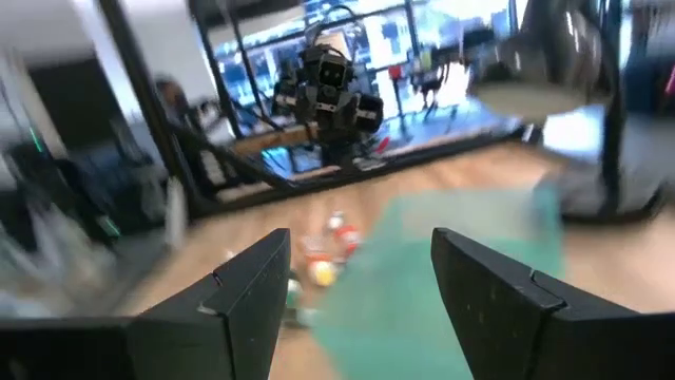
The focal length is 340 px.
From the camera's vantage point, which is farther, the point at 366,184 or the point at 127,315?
the point at 366,184

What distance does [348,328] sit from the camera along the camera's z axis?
0.349 m

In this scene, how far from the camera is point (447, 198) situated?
45.3 centimetres

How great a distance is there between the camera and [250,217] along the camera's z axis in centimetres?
75.1

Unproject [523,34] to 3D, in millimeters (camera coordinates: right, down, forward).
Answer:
(171, -142, 310)

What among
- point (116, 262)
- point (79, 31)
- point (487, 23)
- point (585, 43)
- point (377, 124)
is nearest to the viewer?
point (585, 43)

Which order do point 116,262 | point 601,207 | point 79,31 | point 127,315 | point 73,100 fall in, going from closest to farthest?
1. point 601,207
2. point 127,315
3. point 116,262
4. point 73,100
5. point 79,31

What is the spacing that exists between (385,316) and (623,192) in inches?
12.37

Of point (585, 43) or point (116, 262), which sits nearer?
point (585, 43)

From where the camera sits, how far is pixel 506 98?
32.7cm

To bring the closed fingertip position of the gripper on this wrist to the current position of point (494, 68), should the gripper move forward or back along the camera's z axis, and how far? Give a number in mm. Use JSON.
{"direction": "forward", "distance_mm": 213}

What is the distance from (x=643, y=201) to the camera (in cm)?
37.9

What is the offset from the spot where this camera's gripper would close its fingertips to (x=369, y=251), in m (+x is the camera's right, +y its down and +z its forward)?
(0.031, 0.058, 0.320)

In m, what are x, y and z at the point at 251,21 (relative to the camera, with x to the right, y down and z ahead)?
(-0.810, -1.611, 3.265)

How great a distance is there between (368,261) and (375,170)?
0.378 meters

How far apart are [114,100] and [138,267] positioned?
1.291 m

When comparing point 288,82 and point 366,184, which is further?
point 366,184

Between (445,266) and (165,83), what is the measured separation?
86.1cm

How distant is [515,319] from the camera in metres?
0.069

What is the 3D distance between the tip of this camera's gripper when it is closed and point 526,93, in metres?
0.280

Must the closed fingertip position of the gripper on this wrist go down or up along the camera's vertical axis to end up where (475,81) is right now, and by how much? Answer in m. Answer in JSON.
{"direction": "up", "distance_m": 0.128}

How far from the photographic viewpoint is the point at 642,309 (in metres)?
0.278

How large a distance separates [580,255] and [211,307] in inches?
16.06

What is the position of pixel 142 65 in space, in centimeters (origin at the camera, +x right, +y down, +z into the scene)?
(-39.9, -25.7, 70.3)

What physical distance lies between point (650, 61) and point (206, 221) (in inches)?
137.25

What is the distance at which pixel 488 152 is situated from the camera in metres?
0.745

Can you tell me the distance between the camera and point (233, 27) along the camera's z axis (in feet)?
10.717
